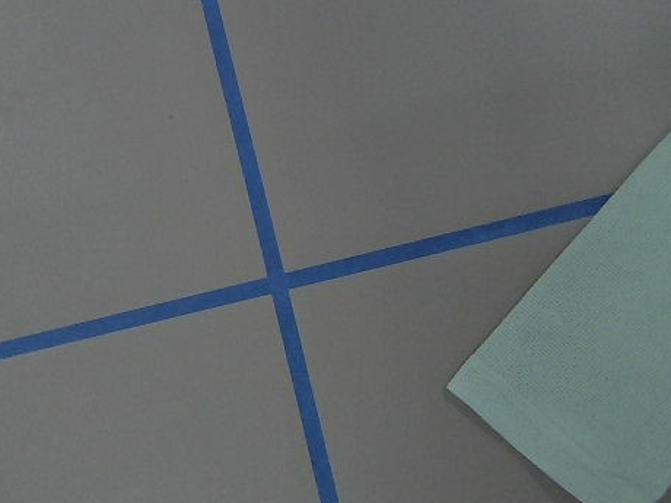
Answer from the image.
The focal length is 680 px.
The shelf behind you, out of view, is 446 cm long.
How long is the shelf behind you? 446 cm
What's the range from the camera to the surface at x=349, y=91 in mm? 392 mm.
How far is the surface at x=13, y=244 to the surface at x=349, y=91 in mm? 215 mm.
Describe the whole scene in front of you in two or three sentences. You are looking down at a plain grey surface with two blue lines that cross each other. A pale green piece of fabric comes in from the right side, with one corner pointing left, and it covers part of one line. The rest of the surface is mostly bare.
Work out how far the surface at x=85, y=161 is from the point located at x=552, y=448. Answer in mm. 308 mm.
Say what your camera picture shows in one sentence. A pale green piece of fabric lies at the right of a grey surface marked with two crossing blue lines.
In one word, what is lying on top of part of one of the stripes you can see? Fabric
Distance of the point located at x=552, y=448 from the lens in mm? 379 mm.
